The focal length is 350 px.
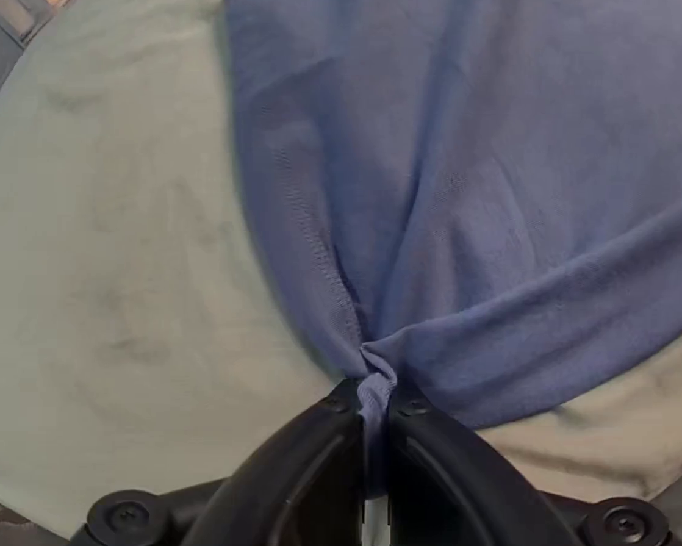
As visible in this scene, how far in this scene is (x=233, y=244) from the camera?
131 millimetres

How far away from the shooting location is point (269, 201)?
133 mm

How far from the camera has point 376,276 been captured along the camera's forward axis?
4.78 inches

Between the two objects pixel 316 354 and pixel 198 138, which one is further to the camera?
pixel 198 138

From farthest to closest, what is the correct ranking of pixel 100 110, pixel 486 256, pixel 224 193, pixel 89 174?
pixel 100 110, pixel 89 174, pixel 224 193, pixel 486 256

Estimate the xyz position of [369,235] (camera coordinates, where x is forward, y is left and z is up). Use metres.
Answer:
(0.124, -0.010, 0.013)

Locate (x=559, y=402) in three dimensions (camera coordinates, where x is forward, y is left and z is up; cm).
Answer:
(10.5, -7.7, -5.0)

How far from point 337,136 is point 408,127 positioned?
0.03 m

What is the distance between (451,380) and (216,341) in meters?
0.08

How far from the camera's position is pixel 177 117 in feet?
0.54

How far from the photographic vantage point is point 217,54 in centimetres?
17.1

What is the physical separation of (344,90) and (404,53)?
3.5 cm

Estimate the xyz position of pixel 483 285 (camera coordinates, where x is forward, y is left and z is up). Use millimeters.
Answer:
(116, -50, -5)

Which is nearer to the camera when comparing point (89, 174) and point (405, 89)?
point (405, 89)

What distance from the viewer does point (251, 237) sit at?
133 mm

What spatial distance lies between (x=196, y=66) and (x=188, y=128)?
5.5 centimetres

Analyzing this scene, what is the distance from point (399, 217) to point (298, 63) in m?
0.09

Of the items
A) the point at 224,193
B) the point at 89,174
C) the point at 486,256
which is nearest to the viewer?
the point at 486,256

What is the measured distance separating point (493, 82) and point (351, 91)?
0.06 metres

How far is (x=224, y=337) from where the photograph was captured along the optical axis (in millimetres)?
120

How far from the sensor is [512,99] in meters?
0.12

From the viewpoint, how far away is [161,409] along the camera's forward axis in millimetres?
120

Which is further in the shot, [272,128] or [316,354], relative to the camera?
[272,128]
